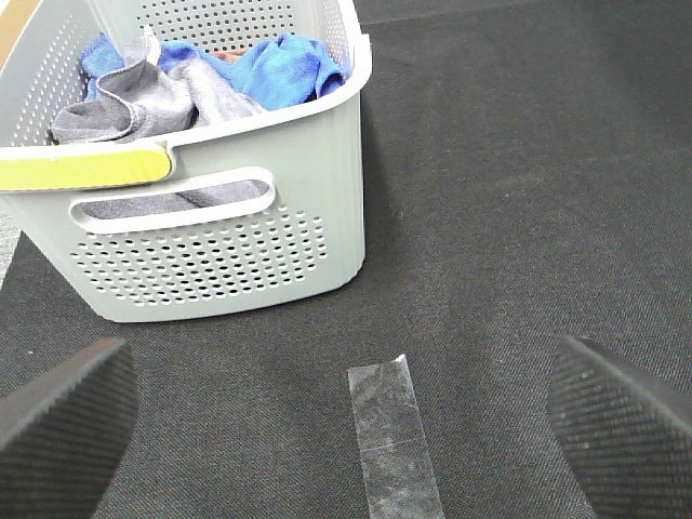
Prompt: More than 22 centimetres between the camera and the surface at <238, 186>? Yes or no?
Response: Yes.

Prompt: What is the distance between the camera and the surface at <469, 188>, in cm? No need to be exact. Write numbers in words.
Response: Fifty-one centimetres.

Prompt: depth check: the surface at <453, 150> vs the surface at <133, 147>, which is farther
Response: The surface at <453, 150>.

